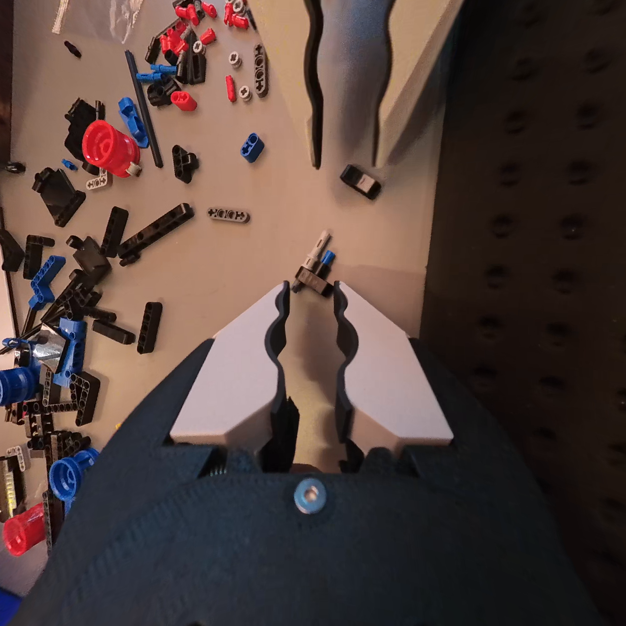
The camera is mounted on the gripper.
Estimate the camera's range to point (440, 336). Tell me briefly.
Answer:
Close to 124 mm.
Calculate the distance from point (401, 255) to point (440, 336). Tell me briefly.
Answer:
Approximately 49 mm.
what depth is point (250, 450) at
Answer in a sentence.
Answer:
That's 69 mm.
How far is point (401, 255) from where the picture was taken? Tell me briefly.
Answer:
Depth: 144 mm.
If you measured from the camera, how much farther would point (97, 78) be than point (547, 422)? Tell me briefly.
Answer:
By about 104 mm.
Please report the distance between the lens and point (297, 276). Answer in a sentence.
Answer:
Point (297, 276) sits about 155 mm away.
